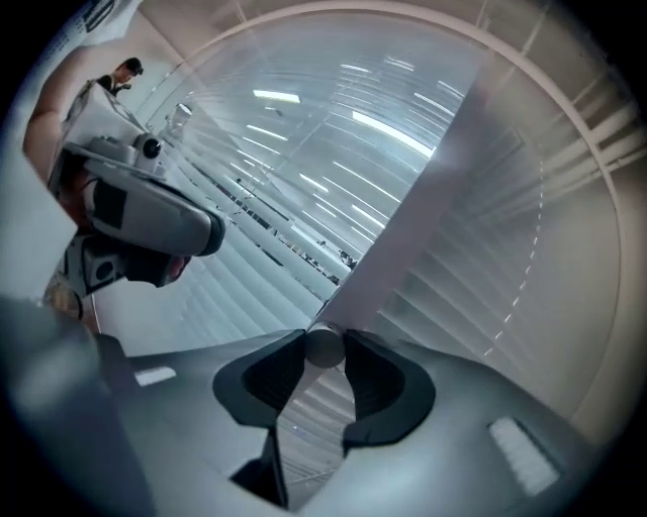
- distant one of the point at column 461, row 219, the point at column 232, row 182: The point at column 232, row 182.
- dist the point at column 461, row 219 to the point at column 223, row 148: 36.5 centimetres.
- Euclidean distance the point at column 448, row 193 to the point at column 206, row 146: 39.3 centimetres.
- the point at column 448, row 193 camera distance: 10.7 centimetres.
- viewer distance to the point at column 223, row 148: 20.6 centimetres.
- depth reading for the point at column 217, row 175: 20.0 centimetres.
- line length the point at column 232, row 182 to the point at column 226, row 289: 15.4 centimetres.
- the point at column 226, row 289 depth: 17.4 centimetres.
